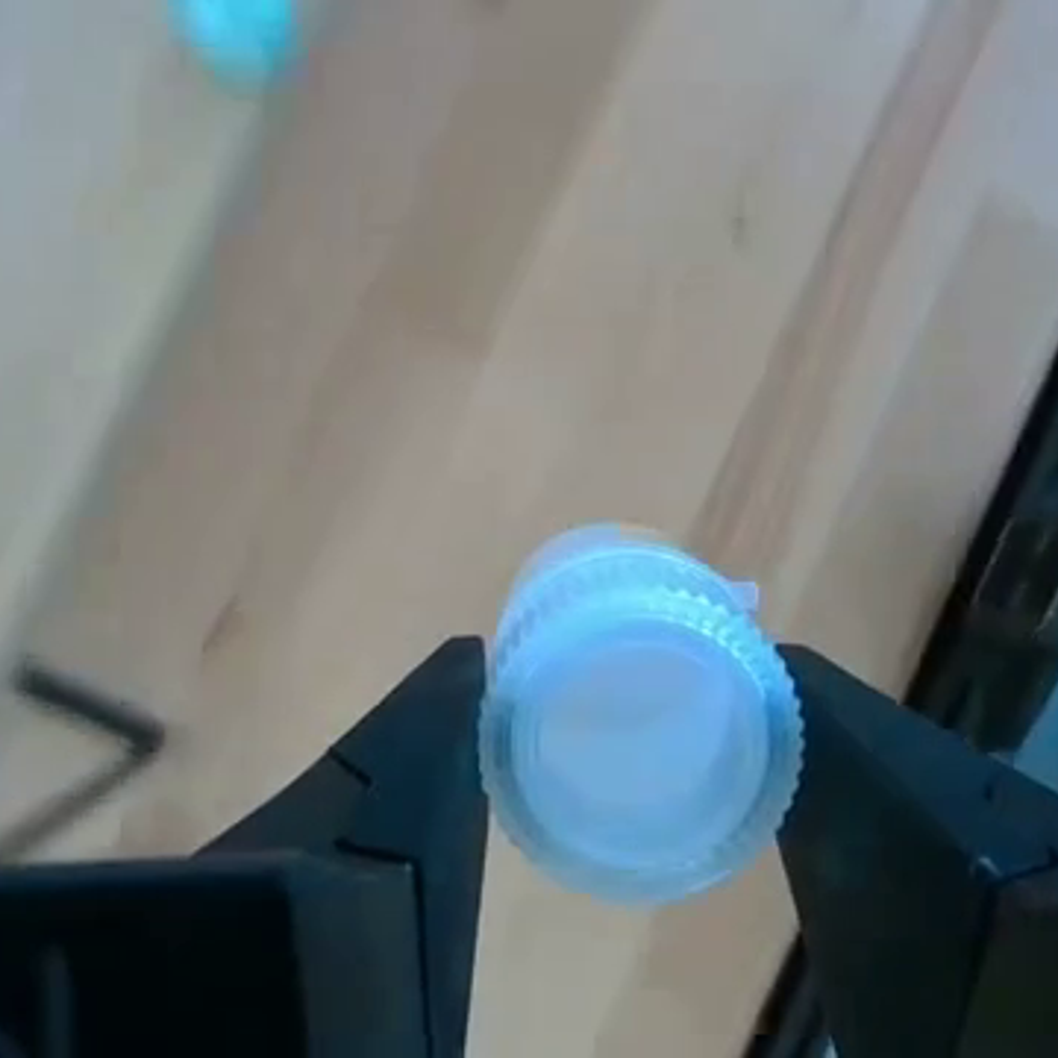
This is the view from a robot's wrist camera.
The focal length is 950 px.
Judging by the image, how wide do you think the white-capped bottle located at (633, 721) is in cm? Answer: 3.0cm
What depth does the camera see the white-capped bottle located at (633, 721) at in cm? Answer: 8.8cm
